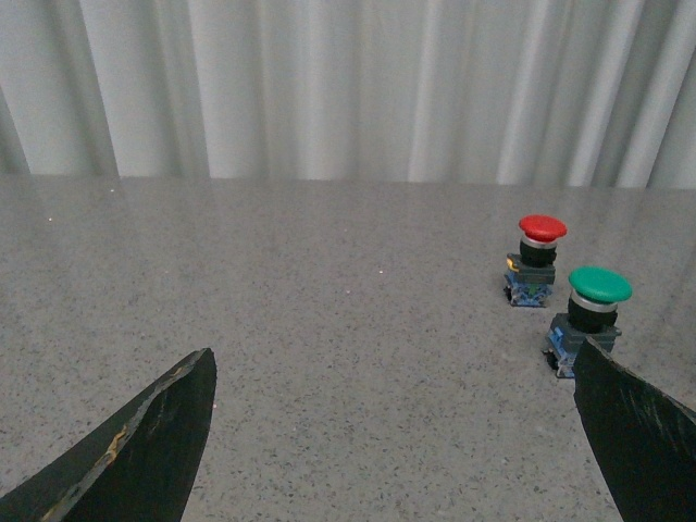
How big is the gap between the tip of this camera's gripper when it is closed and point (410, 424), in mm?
189

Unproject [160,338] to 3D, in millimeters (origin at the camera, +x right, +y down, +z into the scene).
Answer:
(-148, 56, 342)

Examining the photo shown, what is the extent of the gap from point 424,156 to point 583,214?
0.24 m

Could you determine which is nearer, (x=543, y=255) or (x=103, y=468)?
(x=103, y=468)

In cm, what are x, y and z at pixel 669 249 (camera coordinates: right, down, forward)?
(36.8, -2.1, 49.2)

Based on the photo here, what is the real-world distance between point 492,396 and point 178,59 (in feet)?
2.05

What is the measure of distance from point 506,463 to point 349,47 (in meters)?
0.57

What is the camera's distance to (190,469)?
0.09 m

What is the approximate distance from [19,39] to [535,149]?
0.77 meters

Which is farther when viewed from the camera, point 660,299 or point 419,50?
point 419,50

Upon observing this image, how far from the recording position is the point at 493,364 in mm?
320

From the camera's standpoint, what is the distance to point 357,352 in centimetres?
33.0

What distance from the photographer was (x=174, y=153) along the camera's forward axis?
705mm

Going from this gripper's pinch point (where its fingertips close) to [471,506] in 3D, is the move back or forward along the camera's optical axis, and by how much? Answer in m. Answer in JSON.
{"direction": "forward", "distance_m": 0.124}

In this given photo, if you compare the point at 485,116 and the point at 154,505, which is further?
the point at 485,116

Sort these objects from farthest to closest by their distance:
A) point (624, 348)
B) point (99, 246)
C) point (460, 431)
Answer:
point (99, 246) → point (624, 348) → point (460, 431)

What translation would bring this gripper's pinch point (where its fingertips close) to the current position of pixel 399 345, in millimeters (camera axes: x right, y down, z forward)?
(32, 39, 237)

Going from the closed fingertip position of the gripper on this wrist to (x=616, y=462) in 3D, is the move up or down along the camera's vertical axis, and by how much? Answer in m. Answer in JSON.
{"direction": "down", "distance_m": 0.017}

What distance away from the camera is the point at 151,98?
652 mm

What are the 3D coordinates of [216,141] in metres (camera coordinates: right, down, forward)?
(-0.199, -0.192, 0.660)

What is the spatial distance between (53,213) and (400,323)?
48.3cm

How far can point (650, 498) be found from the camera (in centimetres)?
7.8

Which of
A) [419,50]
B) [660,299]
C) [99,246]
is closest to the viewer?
[660,299]

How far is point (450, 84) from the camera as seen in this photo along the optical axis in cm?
62.4

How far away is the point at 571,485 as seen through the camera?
0.24 metres

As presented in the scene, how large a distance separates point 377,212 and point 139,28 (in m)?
0.43

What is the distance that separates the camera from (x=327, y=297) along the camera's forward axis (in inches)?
15.57
